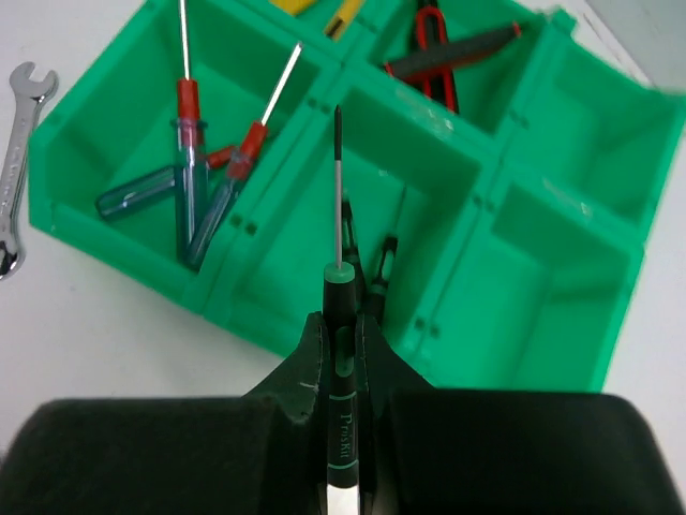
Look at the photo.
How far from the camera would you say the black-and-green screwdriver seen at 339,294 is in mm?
134 millimeters.
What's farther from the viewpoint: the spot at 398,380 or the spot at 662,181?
The spot at 662,181.
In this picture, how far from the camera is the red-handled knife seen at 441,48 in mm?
316 millimeters.
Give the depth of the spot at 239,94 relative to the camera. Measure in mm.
325 millimeters.
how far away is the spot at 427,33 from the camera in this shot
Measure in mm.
344 millimeters.
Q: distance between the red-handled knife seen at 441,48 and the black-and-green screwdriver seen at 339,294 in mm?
260 millimeters.
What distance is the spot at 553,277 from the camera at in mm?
342 millimeters.
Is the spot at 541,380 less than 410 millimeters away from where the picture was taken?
Yes.
